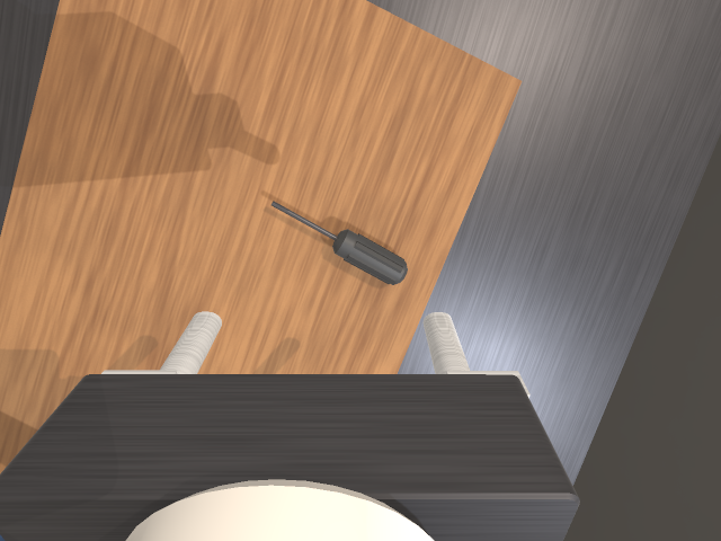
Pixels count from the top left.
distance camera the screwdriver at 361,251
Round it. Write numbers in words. twenty-three centimetres
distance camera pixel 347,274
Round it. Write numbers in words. twenty-five centimetres
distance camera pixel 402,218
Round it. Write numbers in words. twenty-five centimetres
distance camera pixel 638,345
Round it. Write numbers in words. forty-six centimetres
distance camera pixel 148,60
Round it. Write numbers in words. twenty-one centimetres
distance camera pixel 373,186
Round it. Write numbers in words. twenty-four centimetres
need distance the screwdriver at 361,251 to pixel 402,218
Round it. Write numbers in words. four centimetres
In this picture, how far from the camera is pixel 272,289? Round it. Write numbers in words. twenty-five centimetres
